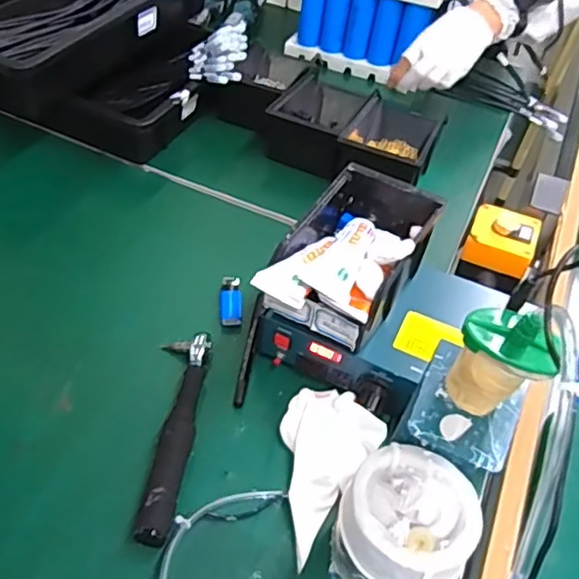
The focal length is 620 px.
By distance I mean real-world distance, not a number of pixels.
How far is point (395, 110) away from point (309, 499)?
0.619 meters

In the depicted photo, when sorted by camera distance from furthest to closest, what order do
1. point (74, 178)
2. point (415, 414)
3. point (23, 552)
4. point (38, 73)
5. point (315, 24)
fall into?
point (315, 24), point (74, 178), point (38, 73), point (23, 552), point (415, 414)

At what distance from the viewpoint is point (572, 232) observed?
2.492ft

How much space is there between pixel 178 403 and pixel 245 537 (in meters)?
0.127

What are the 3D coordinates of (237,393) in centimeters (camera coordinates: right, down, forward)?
(-5.0, 9.8, 58.9)

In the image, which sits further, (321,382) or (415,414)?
(321,382)

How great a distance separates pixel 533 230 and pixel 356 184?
23.6cm

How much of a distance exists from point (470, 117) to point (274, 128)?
33.5cm

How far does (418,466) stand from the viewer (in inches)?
18.09

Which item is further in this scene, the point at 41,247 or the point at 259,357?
the point at 41,247

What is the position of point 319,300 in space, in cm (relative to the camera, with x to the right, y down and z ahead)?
(2.4, 0.9, 53.6)

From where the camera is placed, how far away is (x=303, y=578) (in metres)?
0.482

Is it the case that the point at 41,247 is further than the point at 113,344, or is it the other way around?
the point at 41,247

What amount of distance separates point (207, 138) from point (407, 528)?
609 millimetres

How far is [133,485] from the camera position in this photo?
51.3 cm

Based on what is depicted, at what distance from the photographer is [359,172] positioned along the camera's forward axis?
0.626 meters

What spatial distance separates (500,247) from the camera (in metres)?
0.737

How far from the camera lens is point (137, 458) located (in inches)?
20.88

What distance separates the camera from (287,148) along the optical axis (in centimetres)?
86.5

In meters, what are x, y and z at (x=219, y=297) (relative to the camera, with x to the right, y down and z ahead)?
(-0.076, 0.008, 0.663)

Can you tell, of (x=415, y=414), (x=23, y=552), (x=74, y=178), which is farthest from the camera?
(x=74, y=178)

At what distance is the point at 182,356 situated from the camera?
1.999 feet

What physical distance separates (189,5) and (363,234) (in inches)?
23.03
